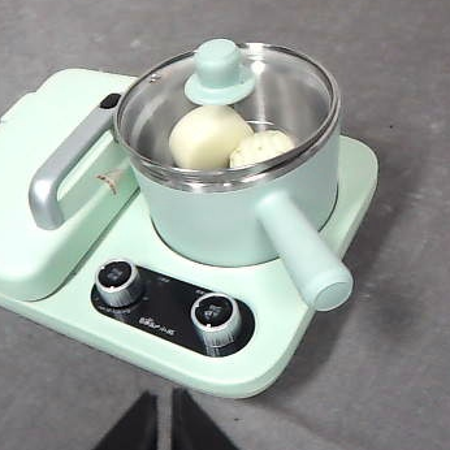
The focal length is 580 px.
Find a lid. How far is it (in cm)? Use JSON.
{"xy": [288, 92], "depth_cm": 43.9}
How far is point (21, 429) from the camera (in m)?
0.459
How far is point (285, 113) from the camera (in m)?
0.444
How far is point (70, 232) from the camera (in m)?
0.464
